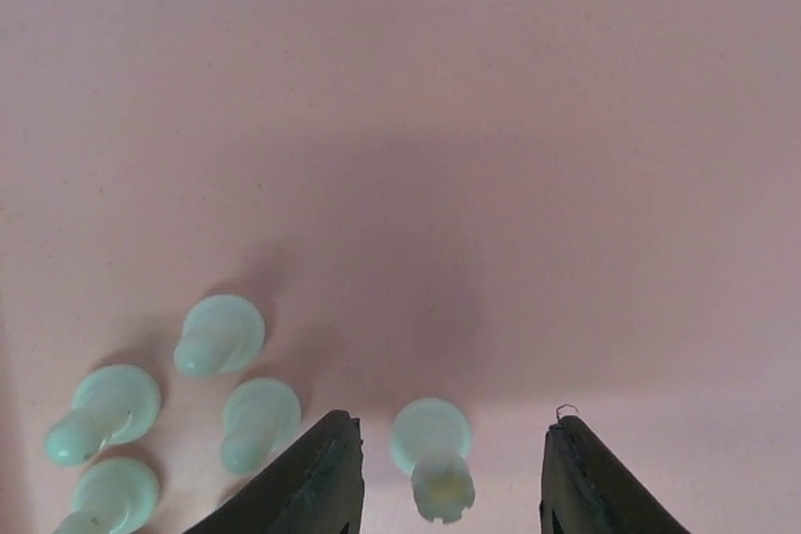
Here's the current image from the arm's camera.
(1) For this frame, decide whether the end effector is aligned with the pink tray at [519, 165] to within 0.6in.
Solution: No
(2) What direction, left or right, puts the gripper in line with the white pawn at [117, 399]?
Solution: left
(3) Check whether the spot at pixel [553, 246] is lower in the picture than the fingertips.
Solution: No
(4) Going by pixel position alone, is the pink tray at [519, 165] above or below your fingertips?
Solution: Above
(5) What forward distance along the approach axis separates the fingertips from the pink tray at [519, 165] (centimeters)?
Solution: 4.6
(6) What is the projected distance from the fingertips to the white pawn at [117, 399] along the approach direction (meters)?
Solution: 0.011
